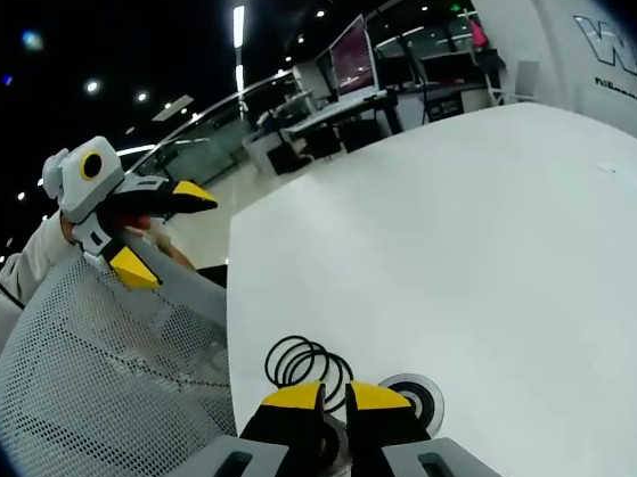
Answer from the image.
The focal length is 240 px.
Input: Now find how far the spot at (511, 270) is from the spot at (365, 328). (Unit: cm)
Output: 12.5 centimetres
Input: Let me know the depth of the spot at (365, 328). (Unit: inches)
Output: 6.4 inches
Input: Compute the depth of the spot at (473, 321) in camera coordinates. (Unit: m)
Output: 0.128 metres
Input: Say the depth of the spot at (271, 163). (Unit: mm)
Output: 3720 millimetres
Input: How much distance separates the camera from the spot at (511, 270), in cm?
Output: 14.2 centimetres
